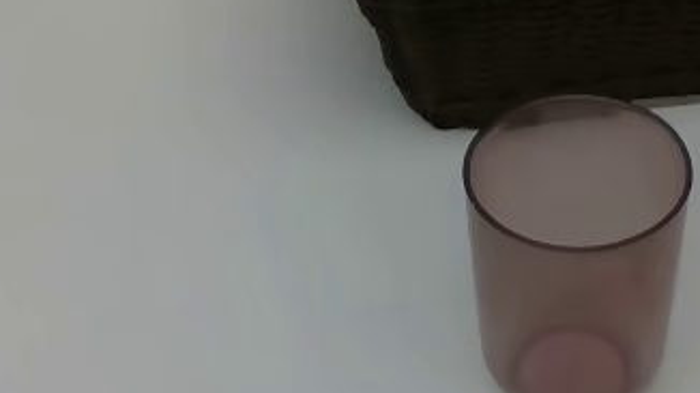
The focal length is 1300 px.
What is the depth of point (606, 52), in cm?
52.6
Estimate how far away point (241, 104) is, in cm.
57.2
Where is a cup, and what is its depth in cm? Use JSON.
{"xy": [578, 181], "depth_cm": 42.8}
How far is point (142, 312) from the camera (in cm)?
49.7
